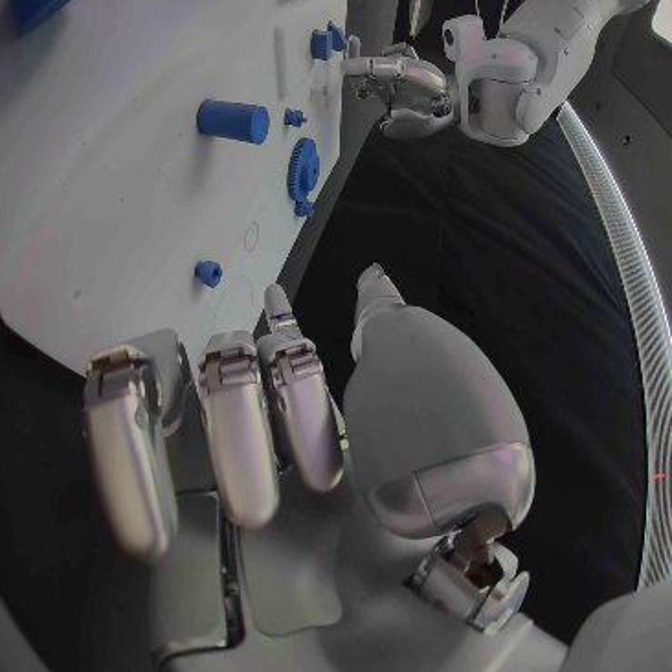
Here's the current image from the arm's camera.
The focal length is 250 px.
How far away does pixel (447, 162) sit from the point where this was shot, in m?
Approx. 1.004 m.
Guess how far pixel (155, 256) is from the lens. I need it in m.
Approx. 0.105 m.
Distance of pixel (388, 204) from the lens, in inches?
Approx. 34.2 in.
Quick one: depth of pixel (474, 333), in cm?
Approx. 73.2 cm.
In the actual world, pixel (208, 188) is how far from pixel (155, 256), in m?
Approx. 0.049 m.
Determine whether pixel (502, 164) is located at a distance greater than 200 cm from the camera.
No.
